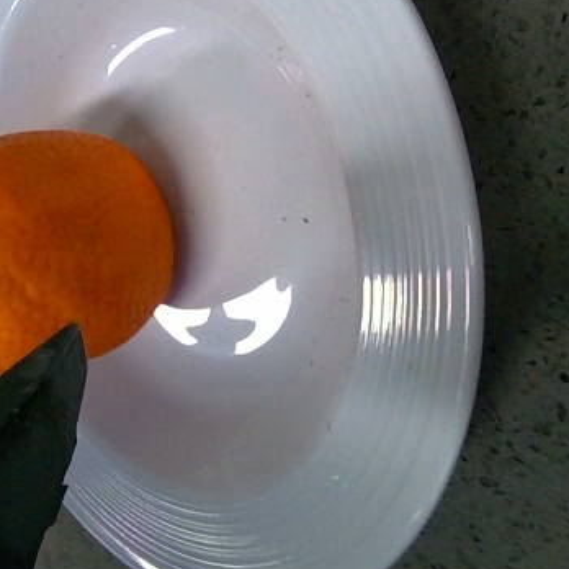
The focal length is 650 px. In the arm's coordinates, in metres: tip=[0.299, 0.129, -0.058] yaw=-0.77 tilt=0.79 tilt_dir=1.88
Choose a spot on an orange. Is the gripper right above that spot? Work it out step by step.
Orange: pixel (41, 231)
Going straight down, the gripper lands at: (433, 295)
Gap right in the image ≈ -0.096 m
Gap up in the image ≈ 0.000 m
Image right, in the arm's axes = (cos(yaw), sin(yaw)) = (cos(-0.77), sin(-0.77)) = (0.718, -0.696)
Image up, in the arm's axes = (-sin(yaw), cos(yaw)) = (0.696, 0.718)
Move = gap right * image right + gap up * image up = -0.096 * (0.718, -0.696) + 0.000 * (0.696, 0.718) = (-0.069, 0.067) m
Target = tip + move = (0.299, 0.129) + (-0.069, 0.067) = (0.230, 0.196) m
Distance to move = sqrt((-0.069)^2 + 0.067^2) = 0.096 m
Lined up (within 0.02 m)? 0.096 >= 0.02, so no
